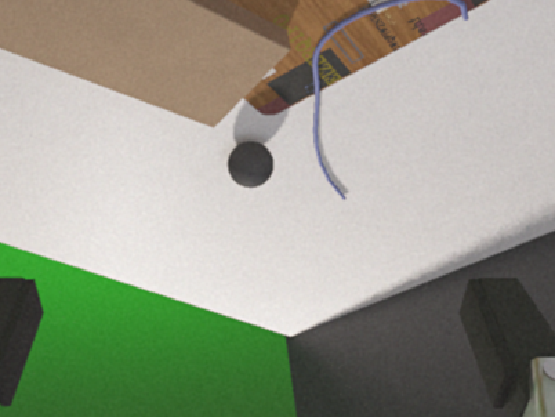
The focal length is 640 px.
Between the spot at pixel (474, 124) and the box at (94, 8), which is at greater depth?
The spot at pixel (474, 124).
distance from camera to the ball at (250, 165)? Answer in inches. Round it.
22 inches.
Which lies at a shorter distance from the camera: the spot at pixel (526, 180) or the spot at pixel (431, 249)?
The spot at pixel (526, 180).
